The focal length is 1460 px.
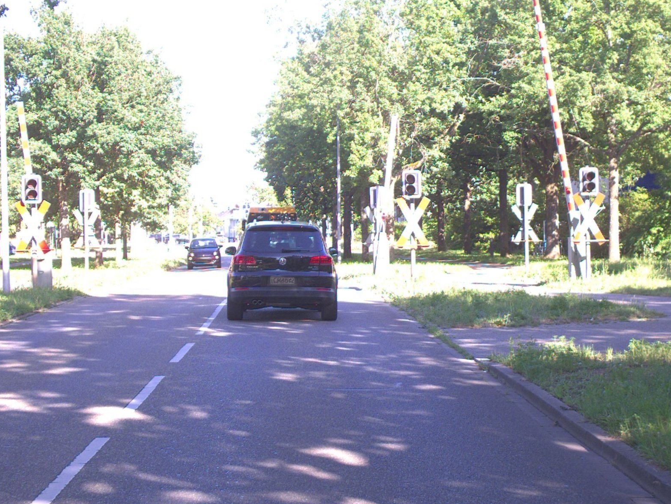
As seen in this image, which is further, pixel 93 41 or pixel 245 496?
pixel 93 41

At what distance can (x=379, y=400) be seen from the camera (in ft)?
43.6

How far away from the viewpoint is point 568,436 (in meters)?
11.1

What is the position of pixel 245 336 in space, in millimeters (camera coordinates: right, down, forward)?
(-1290, 1194, 20898)

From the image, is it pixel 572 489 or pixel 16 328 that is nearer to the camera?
pixel 572 489

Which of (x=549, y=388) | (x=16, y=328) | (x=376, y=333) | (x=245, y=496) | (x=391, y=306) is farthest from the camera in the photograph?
(x=391, y=306)

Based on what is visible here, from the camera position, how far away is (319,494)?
28.1ft

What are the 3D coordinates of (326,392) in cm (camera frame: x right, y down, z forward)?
(-8, 132, 1384)

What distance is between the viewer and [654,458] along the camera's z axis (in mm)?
9214

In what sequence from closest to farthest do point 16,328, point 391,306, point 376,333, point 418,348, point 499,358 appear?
point 499,358 < point 418,348 < point 376,333 < point 16,328 < point 391,306

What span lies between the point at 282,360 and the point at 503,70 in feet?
132

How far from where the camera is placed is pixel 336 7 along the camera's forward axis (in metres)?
57.6

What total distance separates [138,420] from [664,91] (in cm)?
3822

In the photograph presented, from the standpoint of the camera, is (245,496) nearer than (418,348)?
Yes

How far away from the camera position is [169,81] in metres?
58.3

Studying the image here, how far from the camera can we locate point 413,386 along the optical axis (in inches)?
571

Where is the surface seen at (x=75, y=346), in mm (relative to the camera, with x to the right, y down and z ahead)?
(-3560, 1276, 20039)

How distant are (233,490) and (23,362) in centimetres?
968

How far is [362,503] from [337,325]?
48.7 ft

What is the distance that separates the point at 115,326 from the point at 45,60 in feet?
98.3

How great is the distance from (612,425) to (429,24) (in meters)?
42.4

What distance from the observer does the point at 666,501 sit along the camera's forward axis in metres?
8.46

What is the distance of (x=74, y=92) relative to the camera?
5217 cm
